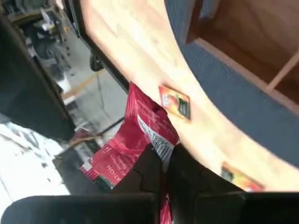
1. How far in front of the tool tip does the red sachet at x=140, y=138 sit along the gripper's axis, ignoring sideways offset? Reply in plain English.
The gripper's remaining advance to be level with the red sachet at x=140, y=138 is 1.5 cm.
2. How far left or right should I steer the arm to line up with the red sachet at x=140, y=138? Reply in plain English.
To be in line with the red sachet at x=140, y=138, the fingertips should slide 1.0 cm to the left.
